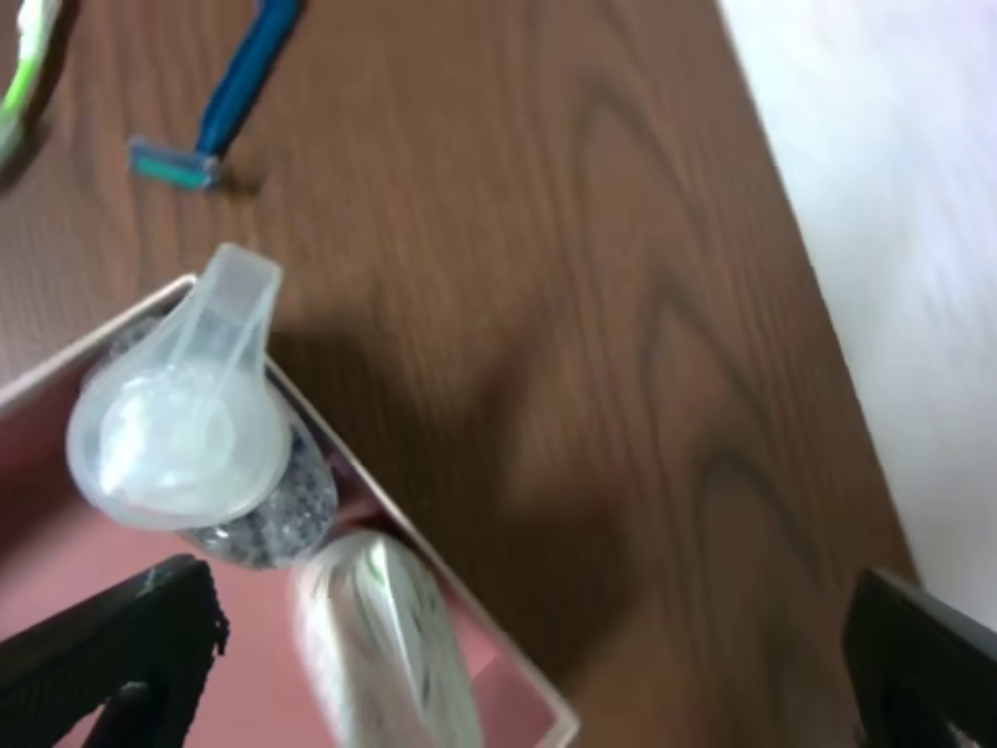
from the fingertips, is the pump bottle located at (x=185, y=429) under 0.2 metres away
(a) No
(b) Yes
(b) Yes
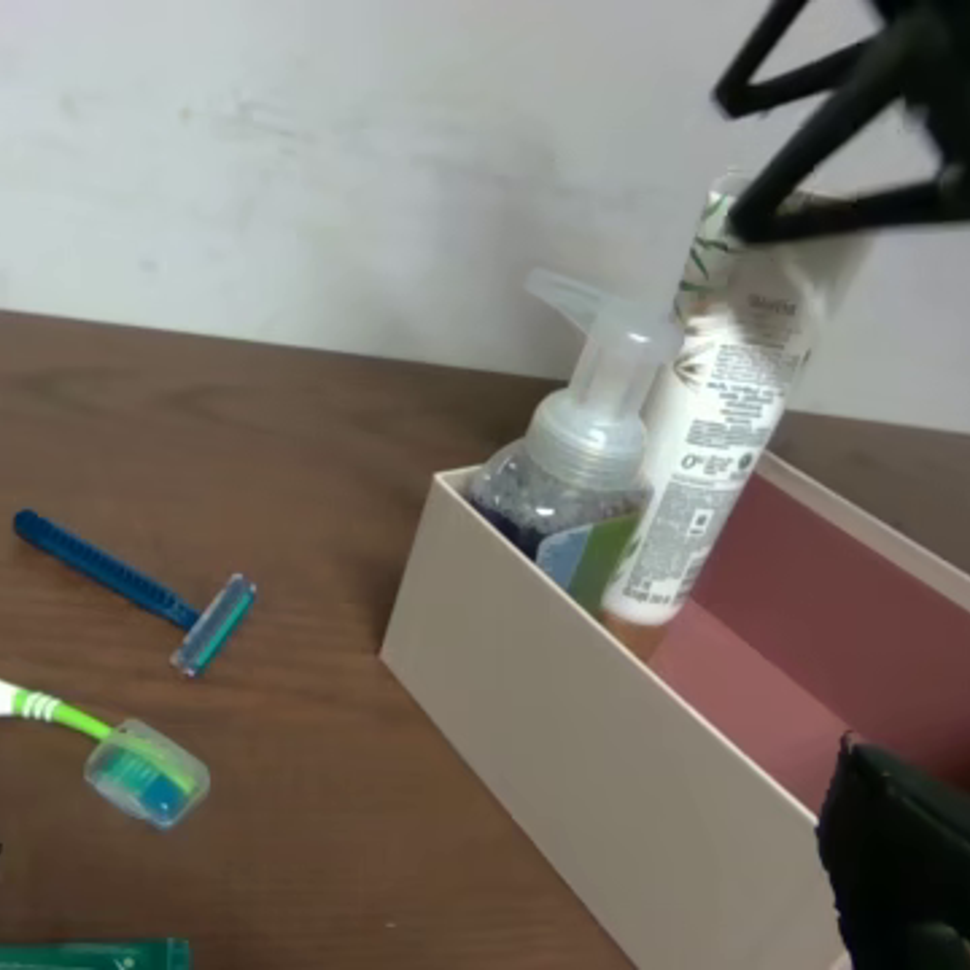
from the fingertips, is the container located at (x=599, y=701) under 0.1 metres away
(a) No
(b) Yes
(a) No
